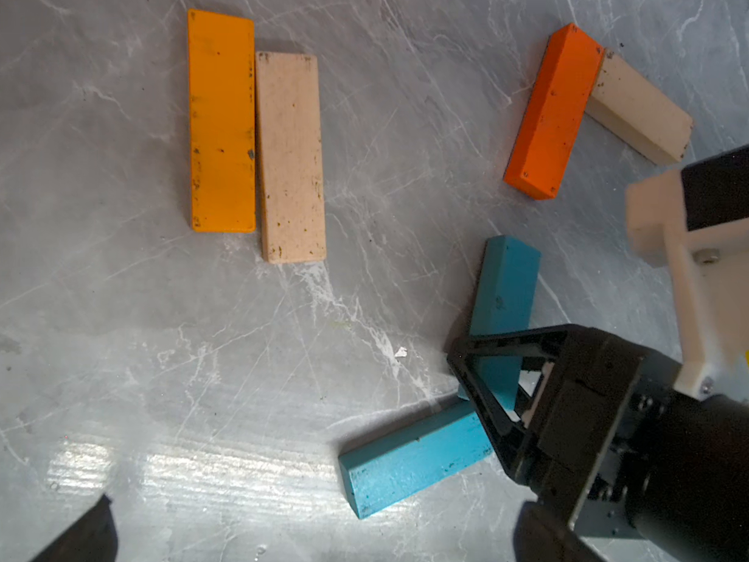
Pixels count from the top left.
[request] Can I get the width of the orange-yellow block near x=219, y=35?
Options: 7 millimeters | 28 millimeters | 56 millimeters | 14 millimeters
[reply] 28 millimeters
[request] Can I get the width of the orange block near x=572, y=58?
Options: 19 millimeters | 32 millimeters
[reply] 32 millimeters
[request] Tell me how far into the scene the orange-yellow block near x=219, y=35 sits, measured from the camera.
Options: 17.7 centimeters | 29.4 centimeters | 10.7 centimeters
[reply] 17.7 centimeters
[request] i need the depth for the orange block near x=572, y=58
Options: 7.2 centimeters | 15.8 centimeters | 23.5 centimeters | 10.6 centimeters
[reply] 23.5 centimeters
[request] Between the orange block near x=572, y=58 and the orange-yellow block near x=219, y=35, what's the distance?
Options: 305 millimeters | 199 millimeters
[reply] 199 millimeters
